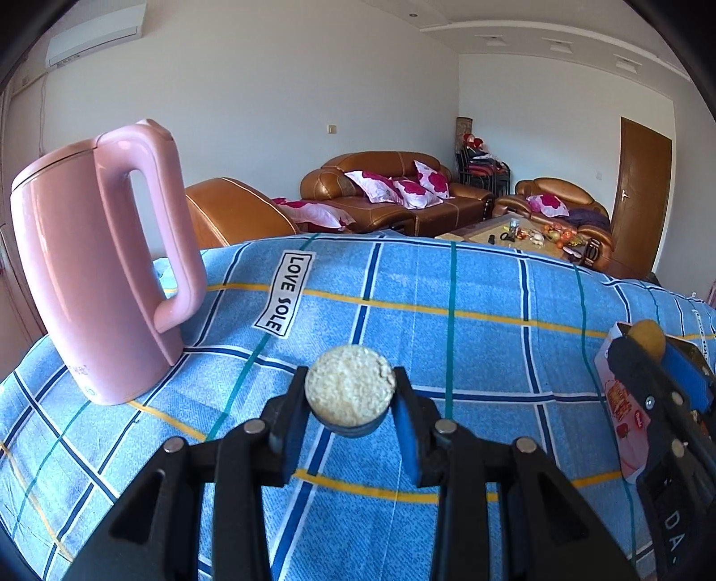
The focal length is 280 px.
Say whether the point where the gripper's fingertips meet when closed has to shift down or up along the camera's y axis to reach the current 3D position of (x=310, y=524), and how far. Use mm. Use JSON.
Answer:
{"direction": "down", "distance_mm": 82}

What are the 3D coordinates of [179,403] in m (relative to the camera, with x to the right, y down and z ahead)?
(-0.136, 0.078, 0.178)

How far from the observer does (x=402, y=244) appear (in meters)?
0.278

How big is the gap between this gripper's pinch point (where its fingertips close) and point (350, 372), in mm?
32

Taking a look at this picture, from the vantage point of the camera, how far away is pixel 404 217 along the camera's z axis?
6.265 feet

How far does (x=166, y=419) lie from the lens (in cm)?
15.9

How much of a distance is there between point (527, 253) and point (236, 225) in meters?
0.865

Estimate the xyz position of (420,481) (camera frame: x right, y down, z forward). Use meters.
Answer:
(0.020, 0.049, 0.063)

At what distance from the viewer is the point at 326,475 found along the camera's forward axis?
138 millimetres

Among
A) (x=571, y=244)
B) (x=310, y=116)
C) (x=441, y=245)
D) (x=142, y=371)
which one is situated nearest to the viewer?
(x=142, y=371)

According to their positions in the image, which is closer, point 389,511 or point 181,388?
point 389,511

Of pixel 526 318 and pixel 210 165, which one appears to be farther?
pixel 210 165

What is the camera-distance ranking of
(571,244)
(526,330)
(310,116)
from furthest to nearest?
1. (310,116)
2. (571,244)
3. (526,330)

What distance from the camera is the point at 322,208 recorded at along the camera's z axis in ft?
4.298

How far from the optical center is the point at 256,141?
71.73 inches

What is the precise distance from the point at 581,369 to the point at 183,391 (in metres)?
0.361

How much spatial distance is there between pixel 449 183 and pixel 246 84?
2.497m

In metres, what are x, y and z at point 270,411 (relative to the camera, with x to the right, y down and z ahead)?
(-0.027, 0.036, 0.086)

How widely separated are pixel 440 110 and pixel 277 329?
4152 mm

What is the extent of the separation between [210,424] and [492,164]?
397.9cm

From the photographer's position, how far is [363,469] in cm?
14.2

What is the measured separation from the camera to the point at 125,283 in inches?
6.27

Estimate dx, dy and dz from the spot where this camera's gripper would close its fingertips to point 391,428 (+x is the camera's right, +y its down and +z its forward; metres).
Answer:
(0.028, 0.046, 0.036)

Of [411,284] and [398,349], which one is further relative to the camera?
[411,284]

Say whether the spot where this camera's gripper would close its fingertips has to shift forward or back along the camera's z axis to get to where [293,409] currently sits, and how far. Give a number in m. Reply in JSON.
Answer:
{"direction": "back", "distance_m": 0.045}

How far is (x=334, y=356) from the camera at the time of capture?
10.4 centimetres

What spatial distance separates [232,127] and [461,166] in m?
3.049
